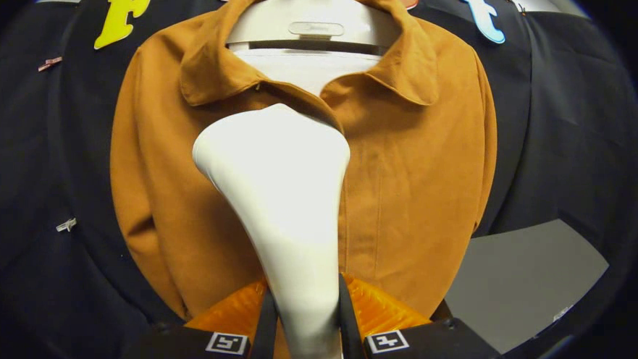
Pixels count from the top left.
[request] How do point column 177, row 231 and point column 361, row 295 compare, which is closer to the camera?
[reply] point column 361, row 295
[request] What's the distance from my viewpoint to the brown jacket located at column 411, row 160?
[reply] approx. 21.0 centimeters
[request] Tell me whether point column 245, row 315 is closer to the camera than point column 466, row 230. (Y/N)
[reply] Y
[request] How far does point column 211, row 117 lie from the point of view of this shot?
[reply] approx. 17.4 centimeters
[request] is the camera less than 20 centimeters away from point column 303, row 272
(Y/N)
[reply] Y
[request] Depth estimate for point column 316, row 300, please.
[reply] approx. 10.5 centimeters
